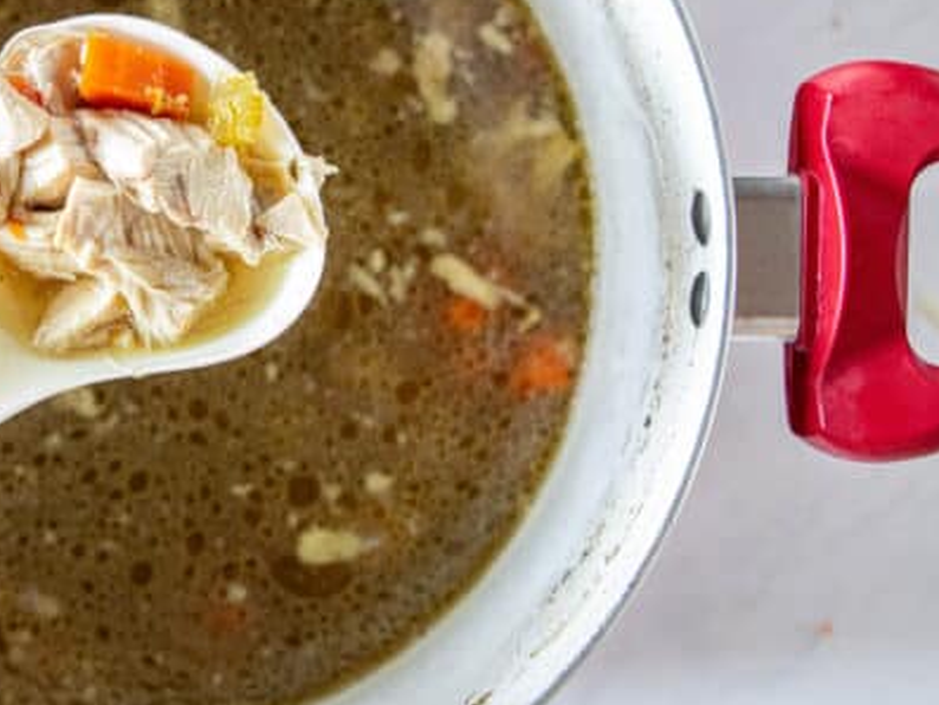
Is the chunk of chicken @ (178, 176) nearer than 10 in to the camera or not? Reply YES or NO.

NO

Work out how far point (353, 15) is from the camera's viewpoint. Use inches.

about 26.0 in

How far back from the lens is the red pot handle @ (873, 261) (inches)?

about 22.6 in

Estimate the camera's range to the carrot slice @ (133, 76). Use inches.

about 22.8 in

Do you think point (483, 100) or point (43, 221) is closer to the camera?

point (43, 221)

